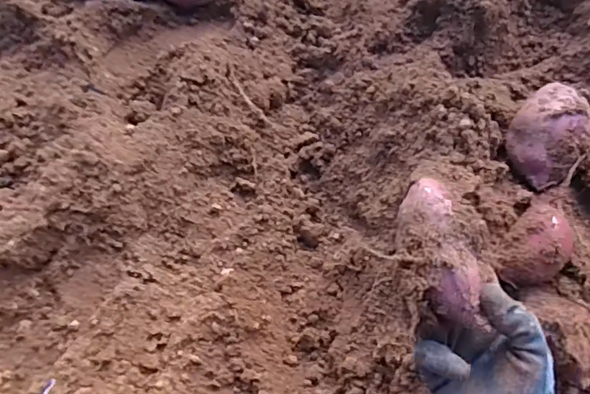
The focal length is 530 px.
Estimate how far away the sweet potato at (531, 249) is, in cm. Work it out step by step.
Opposite edges: (533, 203), (533, 286)
Actual size ≈ 10.0 cm
Apparent size = 286 - 203 = 83 px
Depth = focal length × actual size / apparent size = 530 × 10.0 / 83 = 63.9 cm
